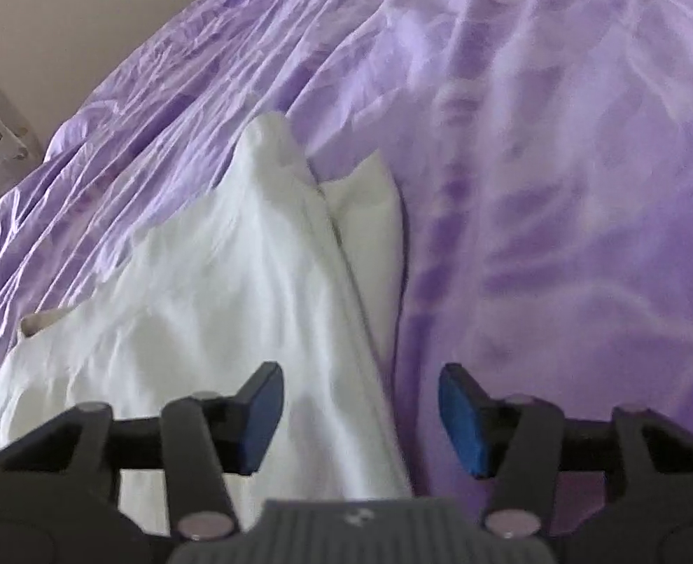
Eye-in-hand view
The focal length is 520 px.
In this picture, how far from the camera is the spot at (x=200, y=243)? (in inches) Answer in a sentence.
The photo places the spot at (x=200, y=243) at a depth of 10.8in.
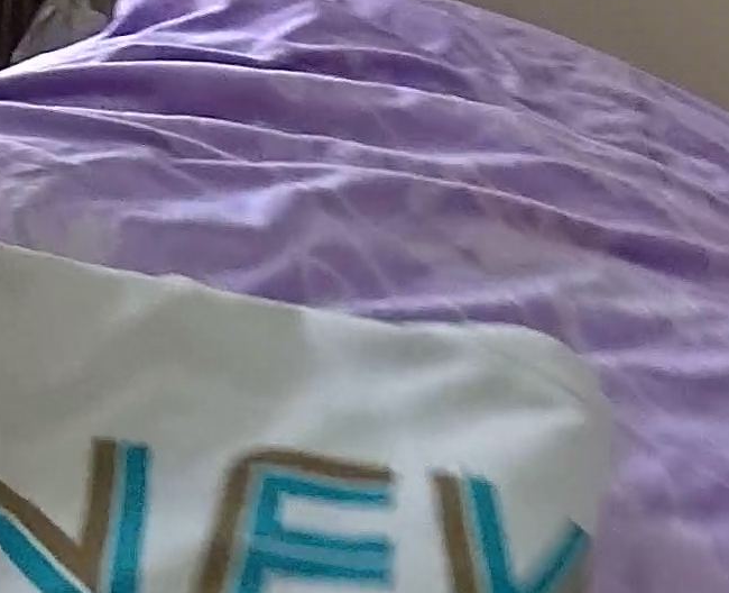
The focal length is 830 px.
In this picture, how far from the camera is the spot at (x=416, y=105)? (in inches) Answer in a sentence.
The photo places the spot at (x=416, y=105) at a depth of 22.4in.
